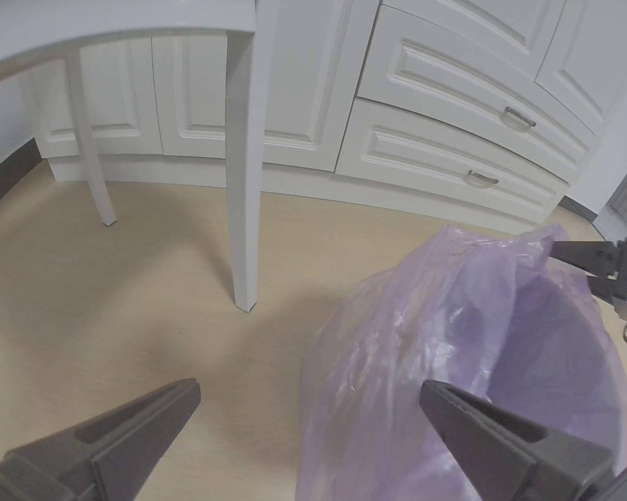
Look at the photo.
(1) Tell me the distance between the camera and the spot at x=174, y=376. Round it. Use a full sentence.
Solution: Measured from the camera, the spot at x=174, y=376 is 28cm away.
(2) Estimate depth: the spot at x=182, y=197. Round it. Use a full sentence.
Solution: Relative to the camera, the spot at x=182, y=197 sits at a depth of 54cm.
(3) Judging from the image, how far is the spot at x=235, y=351 from the spot at x=236, y=210? Round it. Use a full sentence.
Solution: The distance of the spot at x=235, y=351 from the spot at x=236, y=210 is about 20cm.
(4) Which is nearest the camera out of the spot at x=431, y=139 and the spot at x=274, y=64? Use a full sentence.
Solution: Looking at the spot at x=431, y=139 and the spot at x=274, y=64, what sits nearer the lens is the spot at x=274, y=64.
(5) I'm trying to tell which is farther from the camera, the spot at x=80, y=244 or the spot at x=236, y=210. Use a full sentence.
Solution: Looking at the spot at x=80, y=244 and the spot at x=236, y=210, the one further back is the spot at x=80, y=244.
